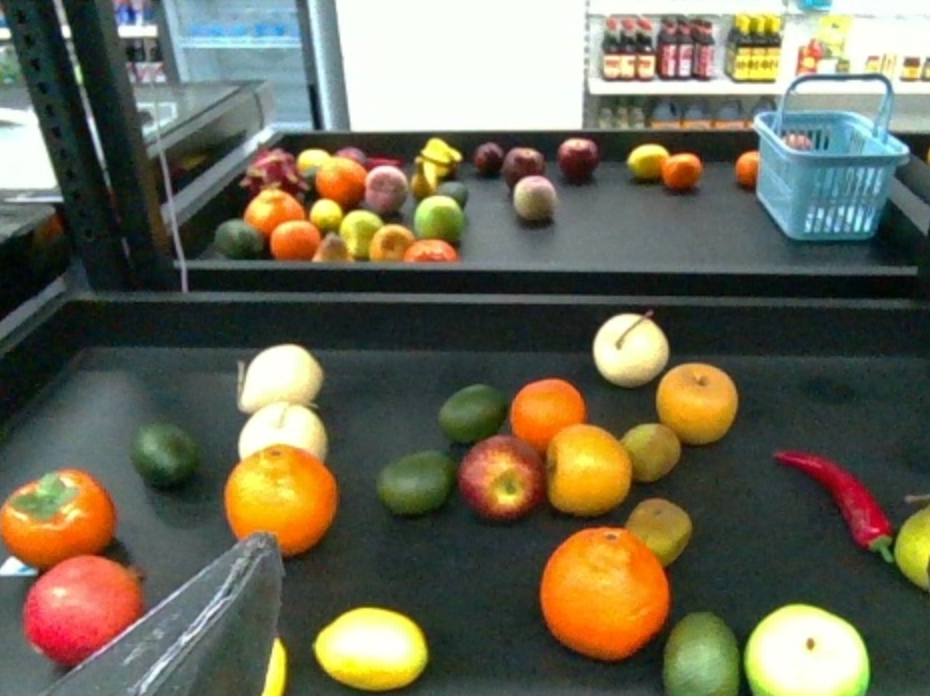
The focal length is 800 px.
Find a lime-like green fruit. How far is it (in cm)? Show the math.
Position in the image: (701, 651)
Endpoints: (663, 669), (739, 669)
Size in the image = 739 - 663 = 76 px
Physical size ≈ 5.3 cm
Distance from the camera = focal length * physical size / size in the image = 800 * 5.3 / 76 = 55.8 cm
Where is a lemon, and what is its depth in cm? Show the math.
Position in the image: (371, 647)
Endpoints: (315, 649), (427, 649)
Size in the image = 427 - 315 = 112 px
Physical size ≈ 8.3 cm
Distance from the camera = focal length * physical size / size in the image = 800 * 8.3 / 112 = 59.3 cm
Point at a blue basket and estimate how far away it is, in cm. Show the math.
Position in the image: (825, 191)
Endpoints: (761, 157), (907, 157)
Size in the image = 907 - 761 = 146 px
Physical size ≈ 26.1 cm
Distance from the camera = focal length * physical size / size in the image = 800 * 26.1 / 146 = 143.0 cm
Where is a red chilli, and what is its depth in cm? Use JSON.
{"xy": [865, 517], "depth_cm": 71.7}
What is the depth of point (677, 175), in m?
1.649
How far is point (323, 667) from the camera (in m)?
0.605
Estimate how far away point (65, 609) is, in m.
0.568
